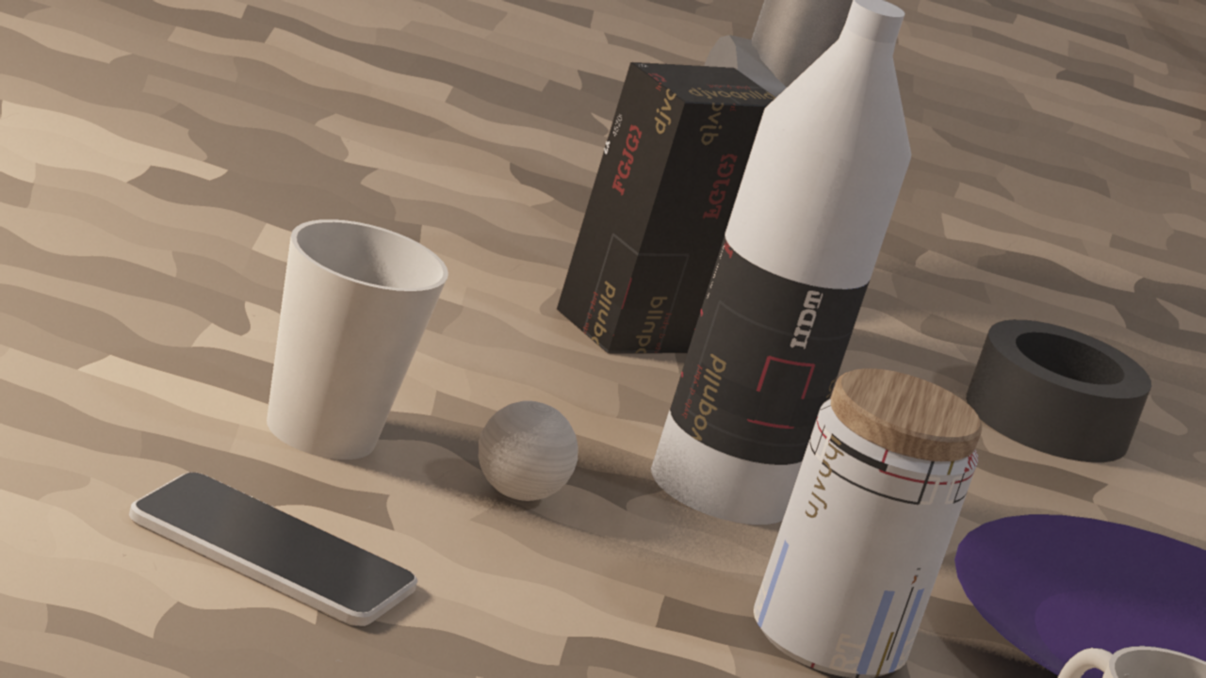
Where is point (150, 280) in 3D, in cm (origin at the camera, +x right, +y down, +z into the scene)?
(-27.6, -3.6, 208.2)

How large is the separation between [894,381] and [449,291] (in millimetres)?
435

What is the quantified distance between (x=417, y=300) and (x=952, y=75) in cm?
118.2

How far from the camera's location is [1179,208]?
9.208ft

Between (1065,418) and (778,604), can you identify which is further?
(1065,418)

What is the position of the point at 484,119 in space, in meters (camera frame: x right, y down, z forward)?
(-0.088, -0.163, 2.527)

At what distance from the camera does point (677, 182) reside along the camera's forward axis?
2141 millimetres

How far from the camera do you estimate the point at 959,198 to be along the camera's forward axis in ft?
8.760

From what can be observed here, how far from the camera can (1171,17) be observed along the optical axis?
11.094 feet

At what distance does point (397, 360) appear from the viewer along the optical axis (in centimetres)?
190.5

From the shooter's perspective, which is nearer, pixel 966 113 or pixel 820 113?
pixel 820 113

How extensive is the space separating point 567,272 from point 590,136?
14.34 inches

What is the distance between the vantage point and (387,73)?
100.75 inches

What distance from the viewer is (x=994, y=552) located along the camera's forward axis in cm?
201.6

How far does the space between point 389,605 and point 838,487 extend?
0.247 meters

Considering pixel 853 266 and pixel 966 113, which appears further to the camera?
pixel 966 113

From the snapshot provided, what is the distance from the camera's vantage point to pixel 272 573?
1760mm
